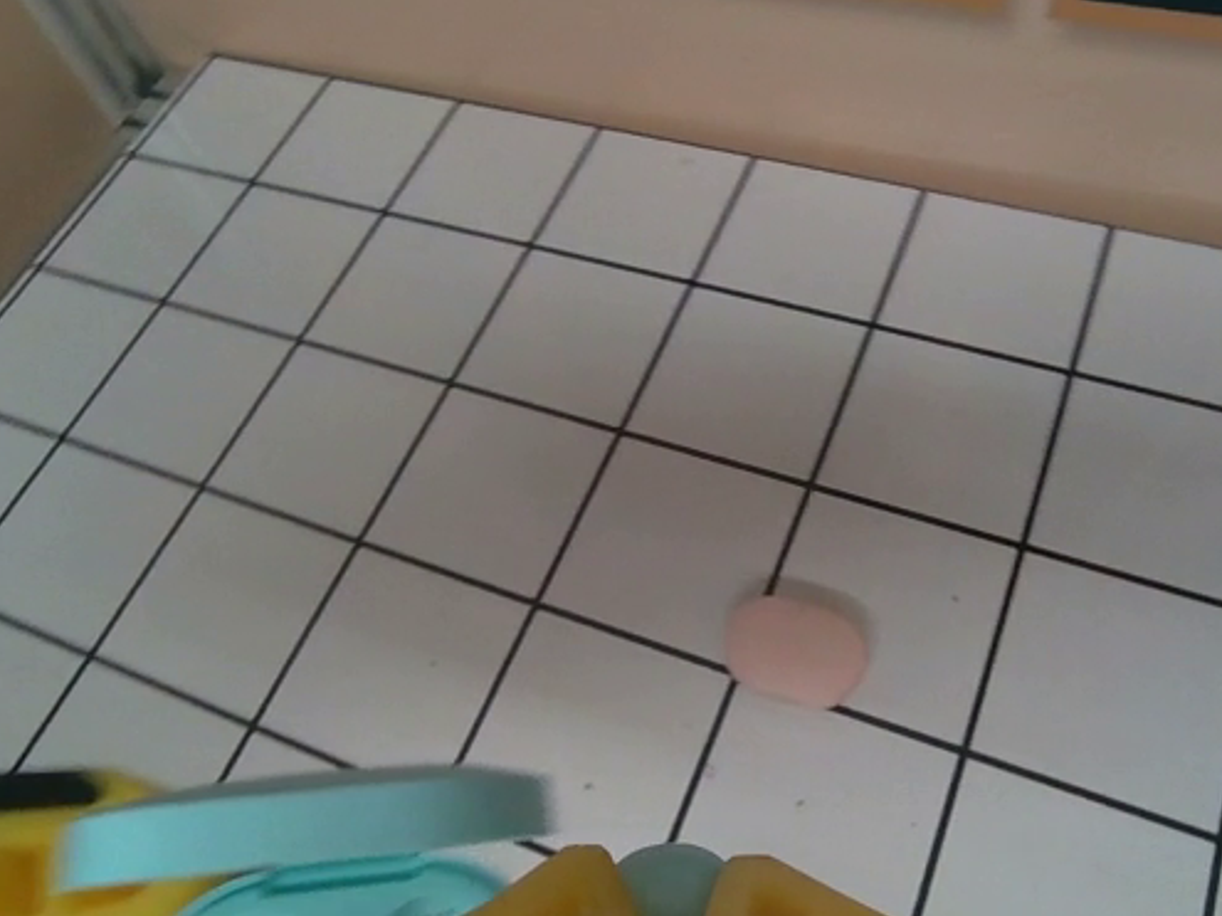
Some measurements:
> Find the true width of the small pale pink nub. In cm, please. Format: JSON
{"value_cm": 6.2}
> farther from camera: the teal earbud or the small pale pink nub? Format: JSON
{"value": "small pale pink nub"}
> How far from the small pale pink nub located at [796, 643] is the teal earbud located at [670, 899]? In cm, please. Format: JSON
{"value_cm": 34.5}
